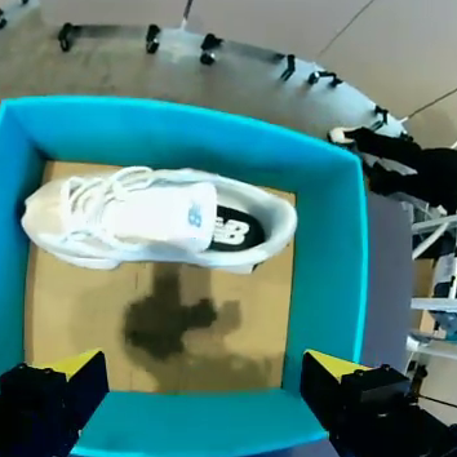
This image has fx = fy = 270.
deeper of the tongue at column 159, row 214 and the shoebox at column 203, row 345: shoebox
max dimension of the tongue at column 159, row 214 (cm): 10.1
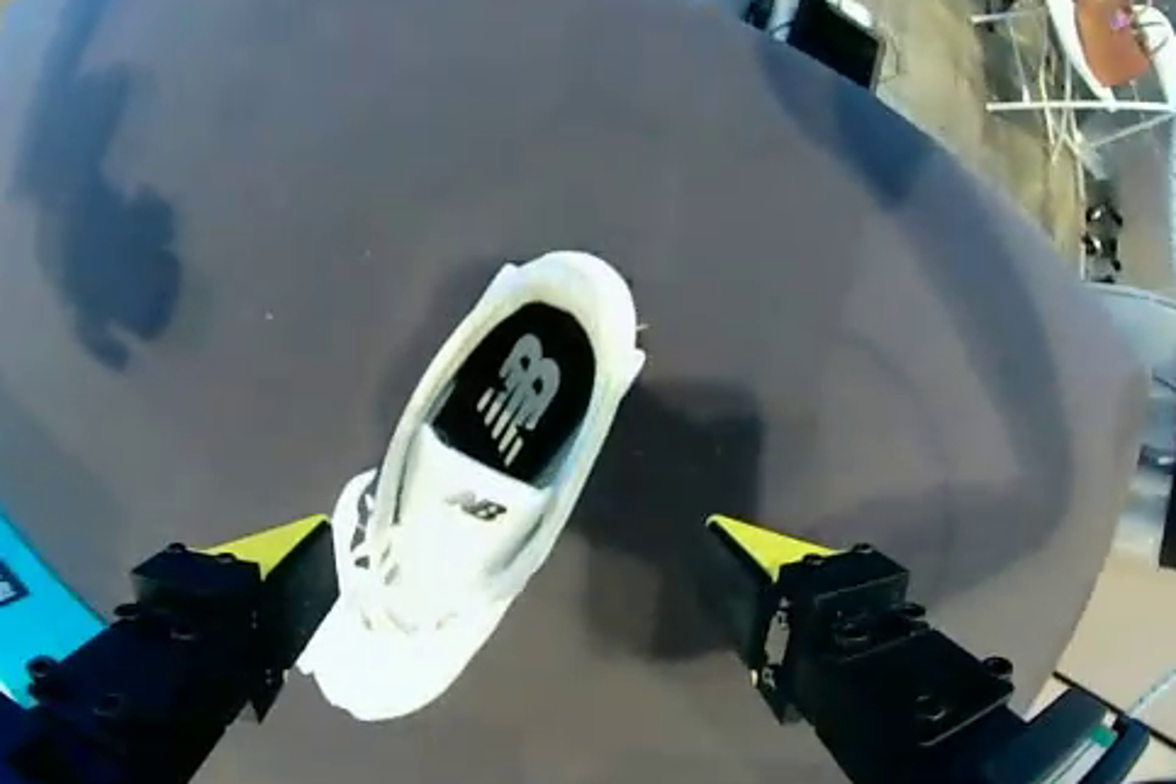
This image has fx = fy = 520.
deeper of the insole at column 517, row 402 and the white sneaker at column 441, row 532: insole
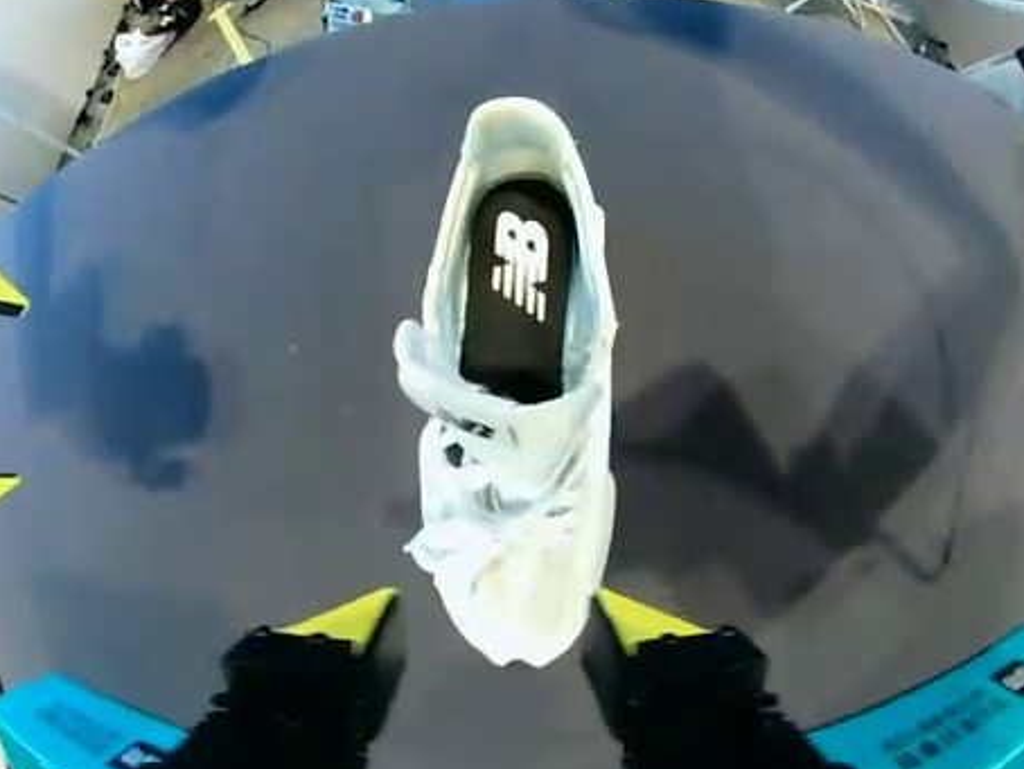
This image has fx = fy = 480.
deeper of the shoe tongue at column 508, row 434 and the white sneaker at column 504, row 357: white sneaker
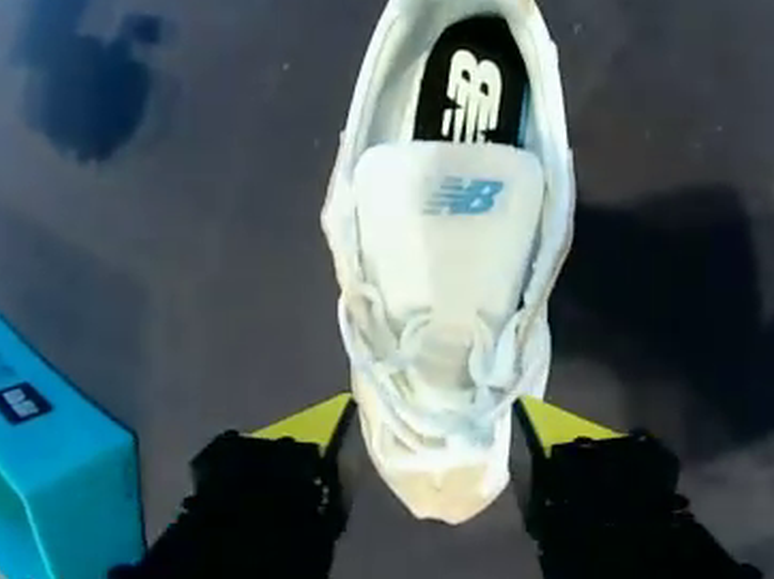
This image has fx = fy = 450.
deeper of the tongue at column 447, row 214 and the black insole at column 471, row 103: black insole
